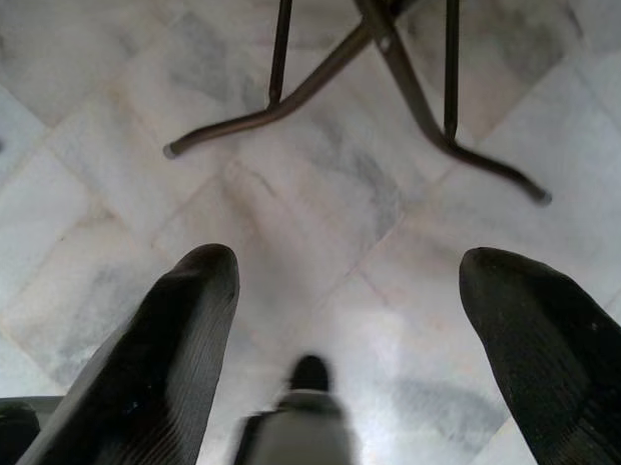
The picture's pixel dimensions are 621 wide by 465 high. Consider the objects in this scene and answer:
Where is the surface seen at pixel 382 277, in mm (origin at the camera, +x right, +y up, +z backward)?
(115, -72, -644)

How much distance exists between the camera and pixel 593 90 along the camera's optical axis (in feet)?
2.272

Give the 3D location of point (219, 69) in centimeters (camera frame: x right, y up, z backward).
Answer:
(-16.1, 29.2, -71.8)

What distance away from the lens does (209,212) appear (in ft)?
2.198

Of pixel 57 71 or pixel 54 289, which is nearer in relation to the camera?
pixel 54 289

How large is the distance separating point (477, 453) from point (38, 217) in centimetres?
79.5

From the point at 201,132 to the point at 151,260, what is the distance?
0.737 feet

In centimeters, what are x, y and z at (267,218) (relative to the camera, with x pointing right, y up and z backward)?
(-6.9, 2.3, -66.6)

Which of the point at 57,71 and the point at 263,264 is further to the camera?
the point at 57,71

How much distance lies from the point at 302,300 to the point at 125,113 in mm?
457

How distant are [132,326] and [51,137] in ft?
2.621

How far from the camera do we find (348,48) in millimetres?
398

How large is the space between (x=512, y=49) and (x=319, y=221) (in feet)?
1.546

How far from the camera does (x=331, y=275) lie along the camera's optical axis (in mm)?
648

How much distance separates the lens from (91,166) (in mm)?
693

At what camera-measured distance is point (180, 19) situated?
766 millimetres

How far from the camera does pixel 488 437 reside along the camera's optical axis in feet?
1.970

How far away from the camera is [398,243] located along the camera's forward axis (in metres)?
0.653

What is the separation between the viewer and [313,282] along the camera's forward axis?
646 mm

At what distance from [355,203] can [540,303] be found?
60.1 centimetres
